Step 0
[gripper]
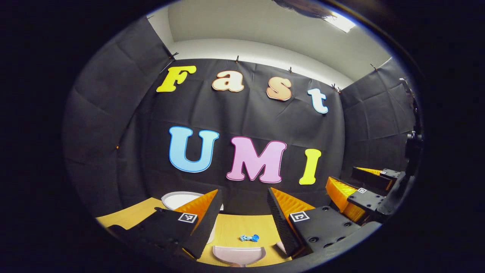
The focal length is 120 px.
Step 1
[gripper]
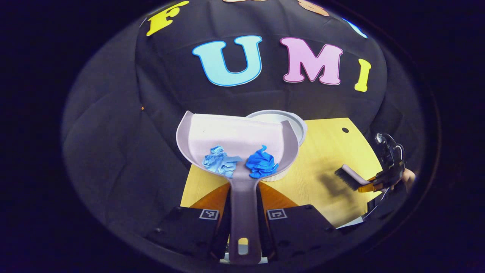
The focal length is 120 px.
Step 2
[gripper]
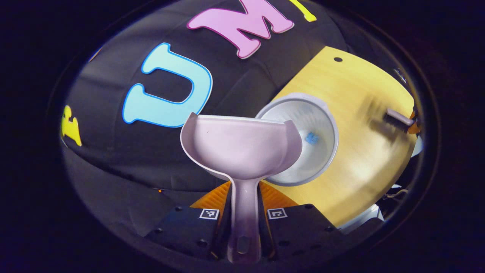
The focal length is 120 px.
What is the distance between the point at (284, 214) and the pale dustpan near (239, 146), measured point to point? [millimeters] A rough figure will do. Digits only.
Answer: 128
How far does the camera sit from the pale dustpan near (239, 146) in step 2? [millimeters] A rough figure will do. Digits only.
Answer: 180
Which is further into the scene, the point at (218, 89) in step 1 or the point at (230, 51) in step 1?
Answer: point at (218, 89) in step 1
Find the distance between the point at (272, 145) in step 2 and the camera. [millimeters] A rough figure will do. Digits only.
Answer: 185
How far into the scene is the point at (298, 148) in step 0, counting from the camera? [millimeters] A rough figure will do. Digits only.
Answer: 707
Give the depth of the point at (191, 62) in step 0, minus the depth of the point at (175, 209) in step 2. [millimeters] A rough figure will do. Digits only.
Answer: 630
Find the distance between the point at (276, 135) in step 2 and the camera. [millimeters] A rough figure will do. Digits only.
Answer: 193
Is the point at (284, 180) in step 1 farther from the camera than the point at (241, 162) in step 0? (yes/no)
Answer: no
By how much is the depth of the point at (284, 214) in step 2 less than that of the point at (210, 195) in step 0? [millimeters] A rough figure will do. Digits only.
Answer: 52
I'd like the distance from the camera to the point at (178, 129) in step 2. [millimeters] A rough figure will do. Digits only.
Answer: 415
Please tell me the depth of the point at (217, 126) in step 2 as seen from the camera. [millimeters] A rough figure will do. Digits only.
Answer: 188
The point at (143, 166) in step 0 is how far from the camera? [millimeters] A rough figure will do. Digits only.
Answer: 566
